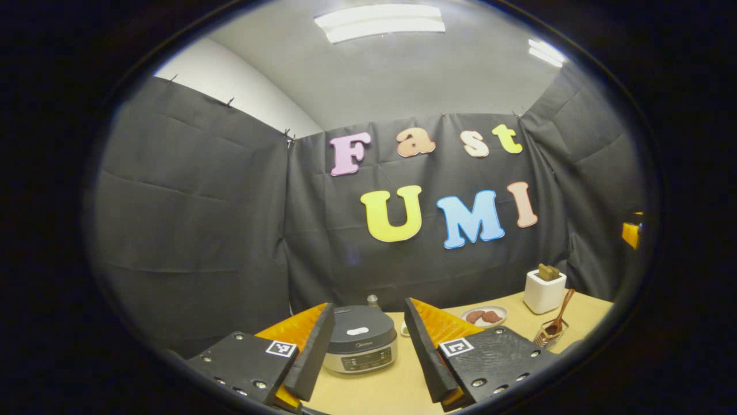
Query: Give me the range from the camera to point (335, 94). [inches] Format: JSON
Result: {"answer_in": 91.1}
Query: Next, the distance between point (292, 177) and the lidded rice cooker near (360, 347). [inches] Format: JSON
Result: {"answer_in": 51.0}
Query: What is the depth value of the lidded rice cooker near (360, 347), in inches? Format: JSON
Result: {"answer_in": 11.6}
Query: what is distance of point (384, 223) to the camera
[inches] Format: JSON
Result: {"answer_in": 40.4}
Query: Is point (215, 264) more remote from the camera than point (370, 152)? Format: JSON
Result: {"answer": false}
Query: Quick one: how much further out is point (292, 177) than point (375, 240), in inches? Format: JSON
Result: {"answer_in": 10.8}
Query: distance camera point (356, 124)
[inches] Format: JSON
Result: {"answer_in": 53.9}
